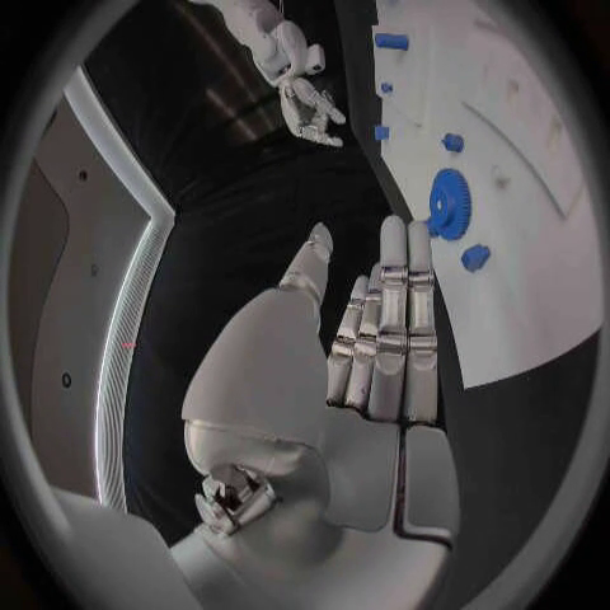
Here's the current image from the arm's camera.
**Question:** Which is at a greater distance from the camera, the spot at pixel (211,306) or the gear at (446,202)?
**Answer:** the spot at pixel (211,306)

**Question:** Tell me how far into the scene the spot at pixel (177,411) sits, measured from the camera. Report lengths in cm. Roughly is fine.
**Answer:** 73 cm

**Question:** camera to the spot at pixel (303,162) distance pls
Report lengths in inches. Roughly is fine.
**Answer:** 47 in

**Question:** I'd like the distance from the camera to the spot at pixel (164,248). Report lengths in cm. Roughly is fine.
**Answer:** 139 cm

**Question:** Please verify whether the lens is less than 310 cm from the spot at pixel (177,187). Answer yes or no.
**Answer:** yes

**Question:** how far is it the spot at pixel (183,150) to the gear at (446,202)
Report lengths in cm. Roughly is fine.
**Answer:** 188 cm

